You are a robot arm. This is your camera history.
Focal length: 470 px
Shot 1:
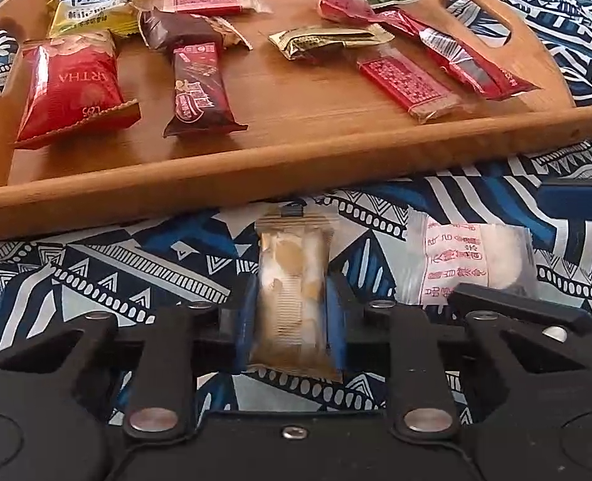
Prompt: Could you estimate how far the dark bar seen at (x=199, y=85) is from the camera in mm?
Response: 218 millimetres

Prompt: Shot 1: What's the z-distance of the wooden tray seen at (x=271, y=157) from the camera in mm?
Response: 188 millimetres

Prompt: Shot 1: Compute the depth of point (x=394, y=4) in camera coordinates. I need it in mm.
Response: 314 millimetres

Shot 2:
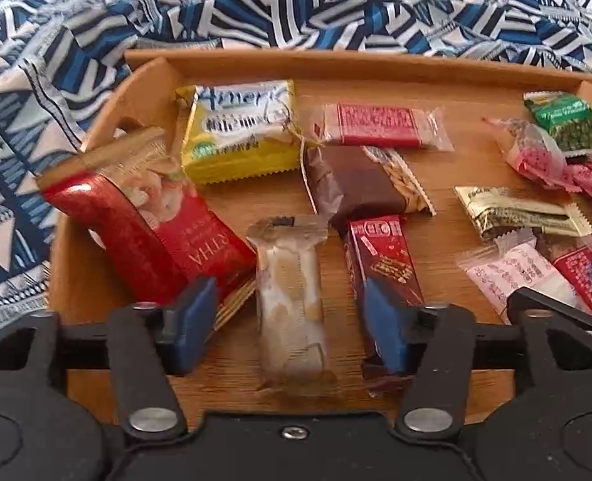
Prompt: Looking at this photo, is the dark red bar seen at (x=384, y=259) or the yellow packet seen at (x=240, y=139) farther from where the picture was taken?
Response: The yellow packet

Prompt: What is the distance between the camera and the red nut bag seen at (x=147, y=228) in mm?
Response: 166 millimetres

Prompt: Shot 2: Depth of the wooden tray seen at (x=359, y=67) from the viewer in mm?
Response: 300 millimetres

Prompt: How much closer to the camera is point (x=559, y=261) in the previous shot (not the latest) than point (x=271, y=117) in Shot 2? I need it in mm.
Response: 53 millimetres

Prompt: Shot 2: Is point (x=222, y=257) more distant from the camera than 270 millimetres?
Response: No

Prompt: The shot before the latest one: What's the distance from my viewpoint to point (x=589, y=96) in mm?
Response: 279 millimetres

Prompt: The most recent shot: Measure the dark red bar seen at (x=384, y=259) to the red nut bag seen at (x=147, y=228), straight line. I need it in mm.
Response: 98 millimetres

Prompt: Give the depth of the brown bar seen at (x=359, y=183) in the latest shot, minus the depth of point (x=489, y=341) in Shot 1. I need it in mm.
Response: 134 millimetres

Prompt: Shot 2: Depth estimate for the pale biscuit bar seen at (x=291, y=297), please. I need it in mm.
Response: 176 millimetres

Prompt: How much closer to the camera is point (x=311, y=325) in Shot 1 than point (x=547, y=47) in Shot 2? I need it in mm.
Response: 239 millimetres

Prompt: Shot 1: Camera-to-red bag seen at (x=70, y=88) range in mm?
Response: 187 millimetres

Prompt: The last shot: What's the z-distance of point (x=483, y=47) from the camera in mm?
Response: 352 millimetres

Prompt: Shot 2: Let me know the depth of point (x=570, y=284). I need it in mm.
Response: 202 millimetres

